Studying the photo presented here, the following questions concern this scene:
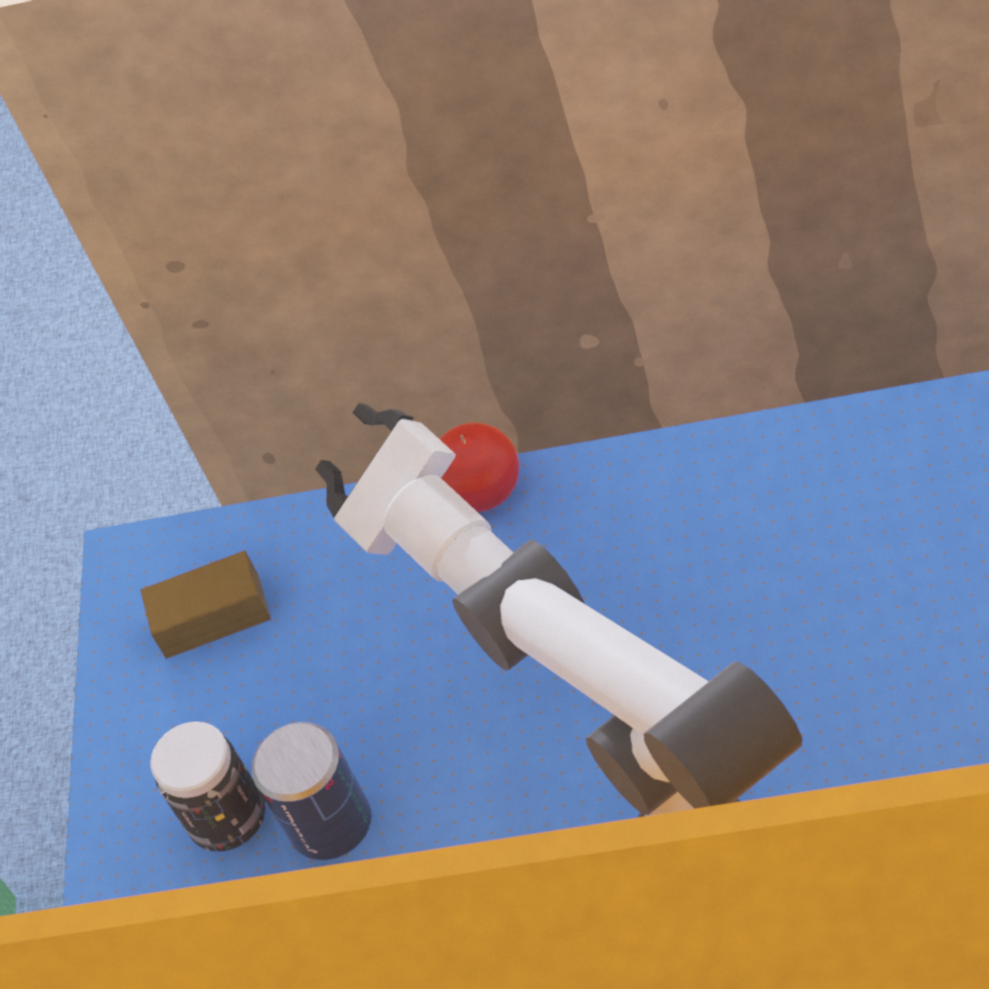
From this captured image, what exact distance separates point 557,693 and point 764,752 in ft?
1.605

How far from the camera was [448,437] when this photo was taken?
2.430m

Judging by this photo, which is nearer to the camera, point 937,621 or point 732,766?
point 732,766

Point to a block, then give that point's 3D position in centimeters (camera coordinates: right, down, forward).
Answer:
[205, 604], at (-25.6, 9.8, 241.9)

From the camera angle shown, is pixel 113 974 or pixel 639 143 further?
pixel 639 143

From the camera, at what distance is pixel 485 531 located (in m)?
2.262

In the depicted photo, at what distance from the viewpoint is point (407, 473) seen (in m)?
2.291

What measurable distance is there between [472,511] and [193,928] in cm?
63.1

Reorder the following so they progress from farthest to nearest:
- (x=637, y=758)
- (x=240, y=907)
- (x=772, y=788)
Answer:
(x=772, y=788), (x=637, y=758), (x=240, y=907)

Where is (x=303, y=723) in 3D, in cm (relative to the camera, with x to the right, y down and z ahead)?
(-15.7, 18.8, 224.1)

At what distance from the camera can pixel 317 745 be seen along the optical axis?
2.225 meters

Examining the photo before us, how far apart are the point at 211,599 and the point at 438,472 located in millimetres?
259

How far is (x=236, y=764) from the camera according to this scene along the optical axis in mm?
2261

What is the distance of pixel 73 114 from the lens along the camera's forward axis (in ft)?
8.522

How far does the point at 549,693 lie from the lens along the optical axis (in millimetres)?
2334

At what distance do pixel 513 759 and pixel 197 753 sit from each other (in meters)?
0.267

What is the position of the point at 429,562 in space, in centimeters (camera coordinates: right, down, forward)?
(-5.4, 5.6, 226.0)

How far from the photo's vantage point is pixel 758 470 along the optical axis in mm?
2420
